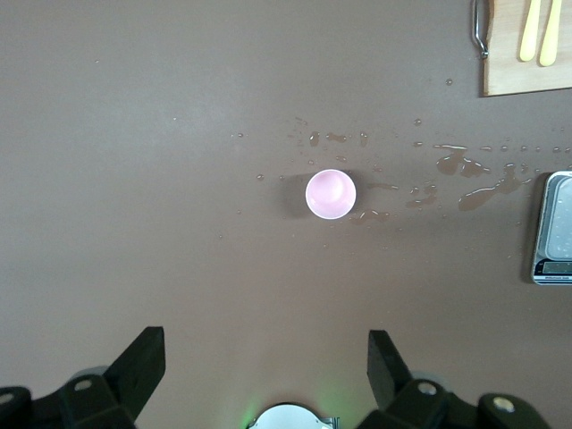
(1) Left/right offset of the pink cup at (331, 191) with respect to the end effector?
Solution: 3.1 in right
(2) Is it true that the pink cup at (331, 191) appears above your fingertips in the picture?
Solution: yes
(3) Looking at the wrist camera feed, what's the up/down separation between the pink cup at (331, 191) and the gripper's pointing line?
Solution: 2.8 in up
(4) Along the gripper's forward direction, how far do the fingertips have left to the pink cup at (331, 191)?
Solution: around 16.4 in
